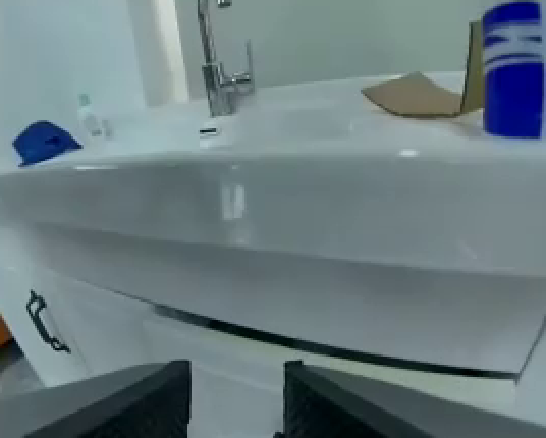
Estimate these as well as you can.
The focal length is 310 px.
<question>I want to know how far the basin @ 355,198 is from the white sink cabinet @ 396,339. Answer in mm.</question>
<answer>107 millimeters.</answer>
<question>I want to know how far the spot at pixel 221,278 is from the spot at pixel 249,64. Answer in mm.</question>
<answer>502 millimeters.</answer>
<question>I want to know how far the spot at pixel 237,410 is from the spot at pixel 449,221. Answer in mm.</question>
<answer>264 millimeters.</answer>
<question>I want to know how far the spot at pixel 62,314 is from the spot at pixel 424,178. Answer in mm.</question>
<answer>489 millimeters.</answer>
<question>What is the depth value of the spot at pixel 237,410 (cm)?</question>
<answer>26.8 centimeters.</answer>
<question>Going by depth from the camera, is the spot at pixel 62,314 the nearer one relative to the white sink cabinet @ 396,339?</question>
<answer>No.</answer>
